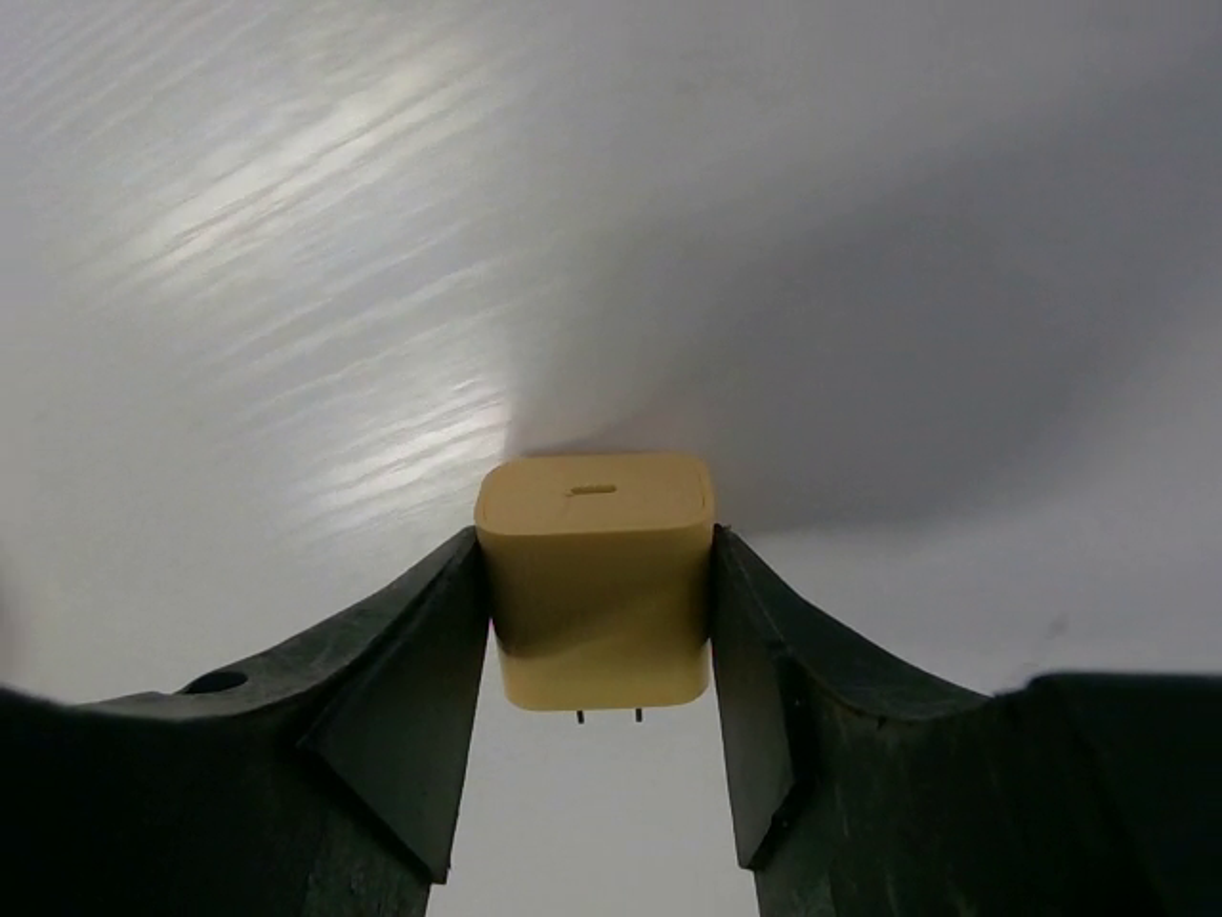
The real width of the yellow cube adapter is roughly 0.04 m.
As far as I can tell, the yellow cube adapter is 0.13 m from the camera.
